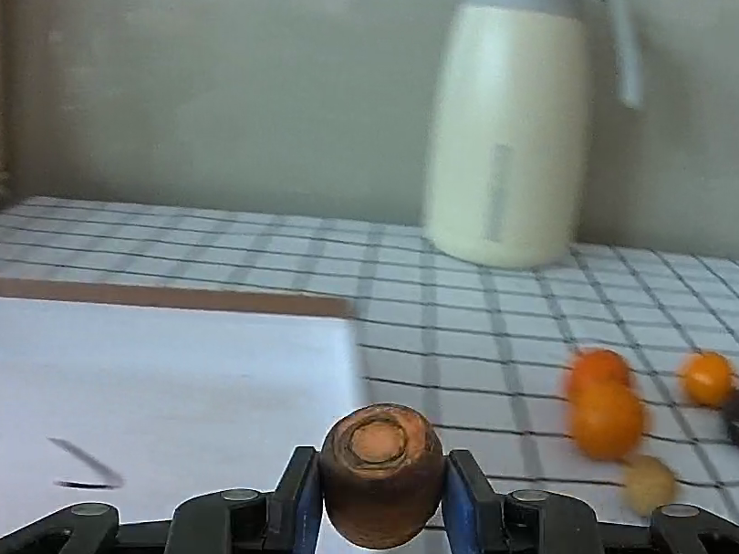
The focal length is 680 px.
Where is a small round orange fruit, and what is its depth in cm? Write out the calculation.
Position in the image: (609, 414)
Edge pixels: (608, 382), (608, 460)
Span in pixels = 460 - 382 = 78 px
True span ~ 3.7 cm
Depth = focal length * true span / span in pixels = 680 * 3.7 / 78 = 32.3 cm
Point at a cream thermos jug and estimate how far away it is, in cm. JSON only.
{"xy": [513, 101], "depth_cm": 51.6}
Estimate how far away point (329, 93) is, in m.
0.65
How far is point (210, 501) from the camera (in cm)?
9.7
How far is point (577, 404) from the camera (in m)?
0.31
